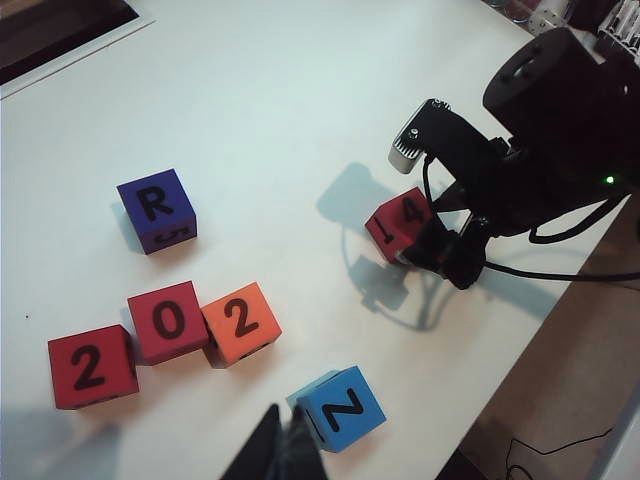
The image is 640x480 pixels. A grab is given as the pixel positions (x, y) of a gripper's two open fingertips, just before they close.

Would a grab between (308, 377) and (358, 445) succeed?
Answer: Yes

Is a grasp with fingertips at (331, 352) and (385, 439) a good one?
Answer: Yes

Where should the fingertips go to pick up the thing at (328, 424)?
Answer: [[322, 365], [358, 449]]

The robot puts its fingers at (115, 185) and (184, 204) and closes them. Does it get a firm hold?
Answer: No

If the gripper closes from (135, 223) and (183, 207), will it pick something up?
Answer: No

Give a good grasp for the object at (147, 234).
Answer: [[119, 229], [197, 202]]

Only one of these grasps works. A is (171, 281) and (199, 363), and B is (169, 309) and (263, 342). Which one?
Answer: A

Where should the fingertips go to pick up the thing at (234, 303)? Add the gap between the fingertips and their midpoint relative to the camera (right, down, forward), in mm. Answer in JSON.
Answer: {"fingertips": [[194, 279], [223, 377]], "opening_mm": 90, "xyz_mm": [-105, 75, 398]}

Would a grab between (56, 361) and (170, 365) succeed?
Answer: No

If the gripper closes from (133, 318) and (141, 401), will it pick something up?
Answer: No

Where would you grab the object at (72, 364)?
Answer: [[90, 321], [120, 414]]

